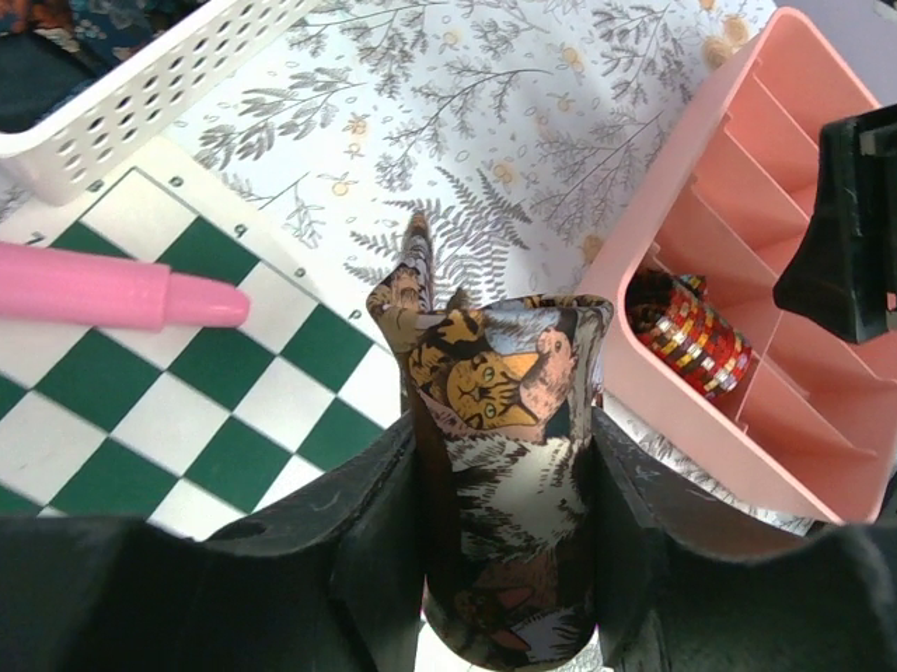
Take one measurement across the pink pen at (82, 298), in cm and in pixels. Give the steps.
Actual span ~ 3.1 cm
Endpoints: (80, 323), (86, 254)
Span in the image = sqrt((86 - 80)**2 + (323 - 254)**2) = 69 px
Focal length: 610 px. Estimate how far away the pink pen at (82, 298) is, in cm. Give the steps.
Distance from the camera = focal length * actual span / span in the image = 610 * 3.1 / 69 = 27.4 cm
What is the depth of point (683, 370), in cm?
33.5
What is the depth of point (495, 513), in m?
0.105
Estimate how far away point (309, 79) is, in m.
0.349
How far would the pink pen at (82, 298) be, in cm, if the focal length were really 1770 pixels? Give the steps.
Distance from the camera = focal length * actual span / span in the image = 1770 * 3.1 / 69 = 79.5 cm
